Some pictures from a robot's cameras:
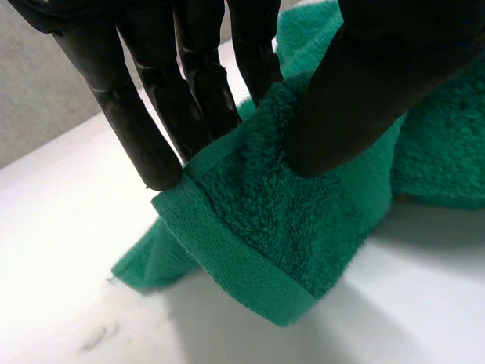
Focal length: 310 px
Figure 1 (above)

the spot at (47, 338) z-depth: 0.208 metres
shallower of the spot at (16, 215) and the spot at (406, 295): the spot at (406, 295)
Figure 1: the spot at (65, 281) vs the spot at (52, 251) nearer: the spot at (65, 281)
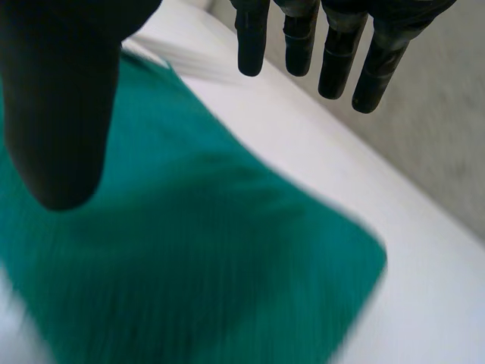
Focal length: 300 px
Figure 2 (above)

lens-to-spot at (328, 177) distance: 0.406 metres
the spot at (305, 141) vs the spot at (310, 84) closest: the spot at (305, 141)
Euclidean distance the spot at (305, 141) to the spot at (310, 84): 0.307 metres
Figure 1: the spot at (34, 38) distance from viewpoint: 0.568 metres
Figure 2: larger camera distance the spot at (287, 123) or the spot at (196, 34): the spot at (196, 34)
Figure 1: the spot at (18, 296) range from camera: 0.261 metres
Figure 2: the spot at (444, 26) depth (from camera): 0.528 metres
